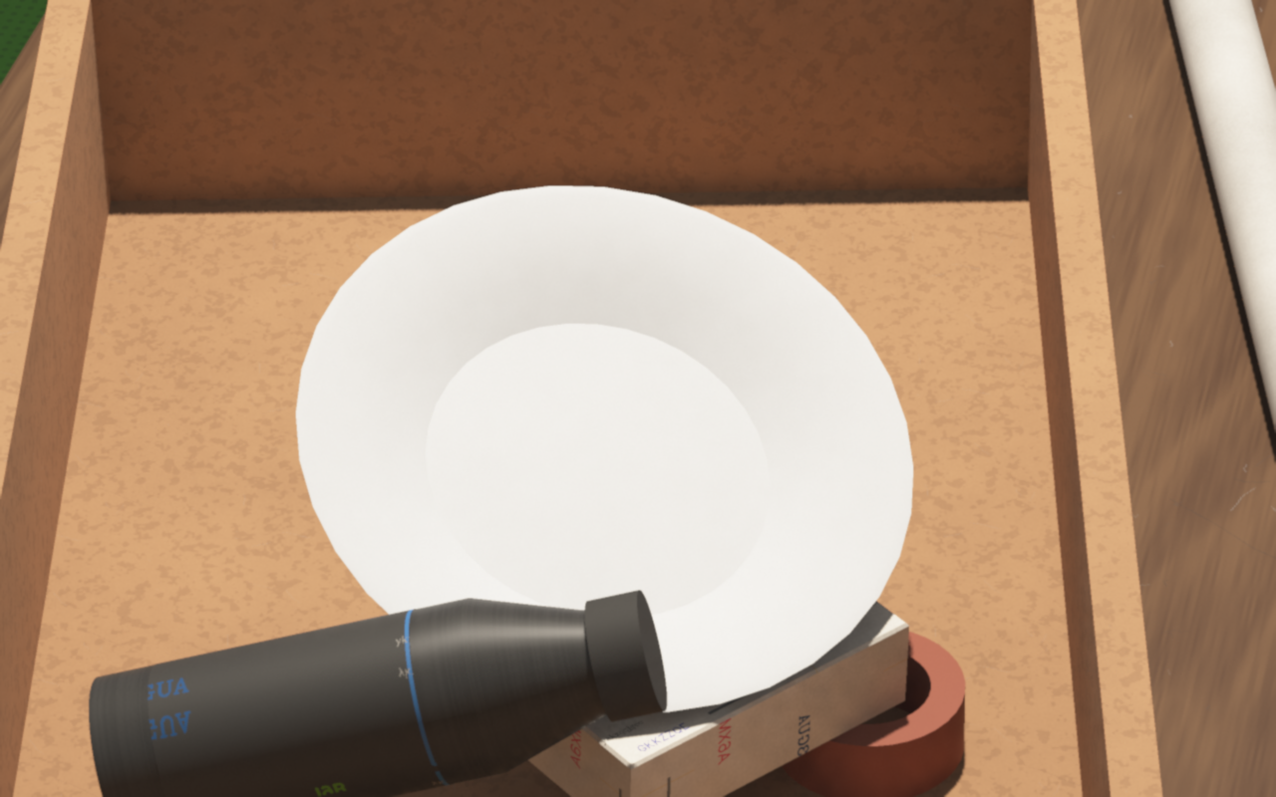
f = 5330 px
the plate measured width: 0.5 feet.
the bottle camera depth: 4.2 feet.
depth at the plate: 4.5 feet.
